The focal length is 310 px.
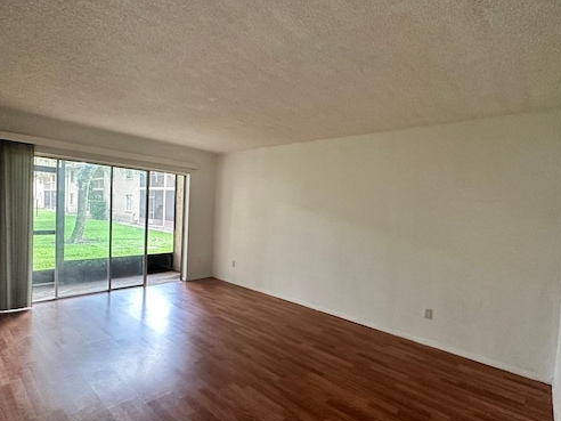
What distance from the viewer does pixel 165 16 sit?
1.84 metres

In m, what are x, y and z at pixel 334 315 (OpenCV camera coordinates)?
(0.79, 1.51, 4.30)

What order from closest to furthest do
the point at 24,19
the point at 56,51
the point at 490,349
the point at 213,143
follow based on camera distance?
the point at 24,19
the point at 56,51
the point at 490,349
the point at 213,143

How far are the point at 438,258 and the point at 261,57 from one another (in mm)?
2747

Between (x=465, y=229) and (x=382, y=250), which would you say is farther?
(x=382, y=250)

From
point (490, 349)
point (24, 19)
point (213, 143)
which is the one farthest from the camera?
point (213, 143)

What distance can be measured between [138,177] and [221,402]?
13.6ft

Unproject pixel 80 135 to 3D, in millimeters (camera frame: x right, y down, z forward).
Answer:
(-2794, -1041, 4618)

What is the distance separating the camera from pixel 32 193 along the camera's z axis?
4324 millimetres

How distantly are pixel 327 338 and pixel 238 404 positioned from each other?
1523 mm

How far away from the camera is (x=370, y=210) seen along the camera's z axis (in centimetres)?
400

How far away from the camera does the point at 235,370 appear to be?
2742mm

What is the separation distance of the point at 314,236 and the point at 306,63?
282 cm

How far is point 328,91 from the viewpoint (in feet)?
9.01

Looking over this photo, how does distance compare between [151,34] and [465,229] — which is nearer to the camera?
[151,34]

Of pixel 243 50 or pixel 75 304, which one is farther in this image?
pixel 75 304

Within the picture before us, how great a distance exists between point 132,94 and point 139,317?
2.68 metres

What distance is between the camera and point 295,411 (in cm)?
218

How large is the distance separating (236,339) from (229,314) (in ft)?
2.77

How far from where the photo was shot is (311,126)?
12.8ft

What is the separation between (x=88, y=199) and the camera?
4.81 m

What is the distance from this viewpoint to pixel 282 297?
507 centimetres

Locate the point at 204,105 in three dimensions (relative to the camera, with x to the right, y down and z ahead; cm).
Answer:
(-77, -108, 334)
